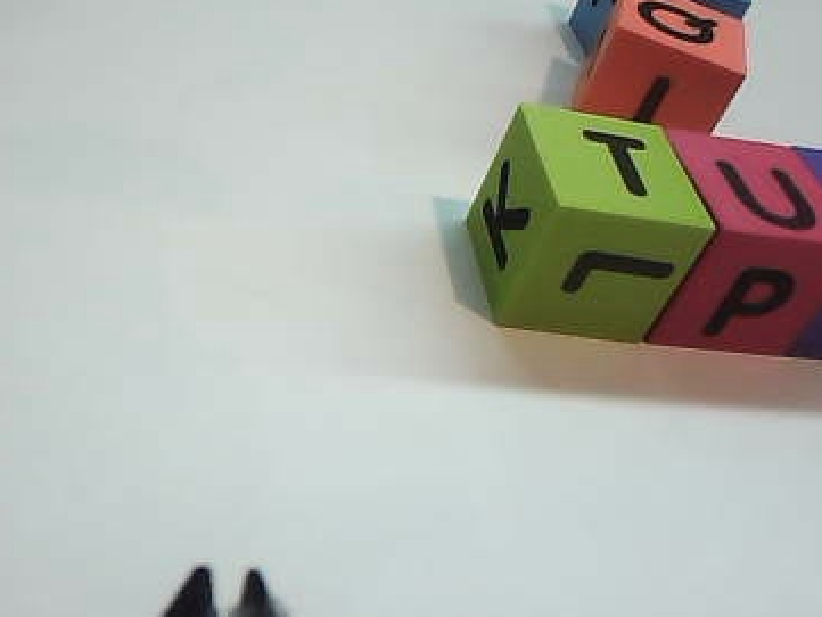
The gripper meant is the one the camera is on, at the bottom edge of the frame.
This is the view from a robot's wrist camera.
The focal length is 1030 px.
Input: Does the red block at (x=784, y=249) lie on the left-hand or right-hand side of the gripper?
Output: The red block at (x=784, y=249)? right.
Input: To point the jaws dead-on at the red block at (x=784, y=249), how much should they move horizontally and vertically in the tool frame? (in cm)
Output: It's 14.4 cm right and 8.4 cm down in the gripper's frame.
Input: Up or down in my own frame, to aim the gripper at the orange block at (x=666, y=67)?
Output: It's down in the gripper's frame.
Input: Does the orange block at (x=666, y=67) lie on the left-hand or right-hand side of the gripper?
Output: The orange block at (x=666, y=67)? right.
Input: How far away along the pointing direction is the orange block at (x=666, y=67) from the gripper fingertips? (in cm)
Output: 30.5 cm or so.
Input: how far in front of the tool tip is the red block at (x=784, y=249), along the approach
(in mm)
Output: About 199 mm along the axis.
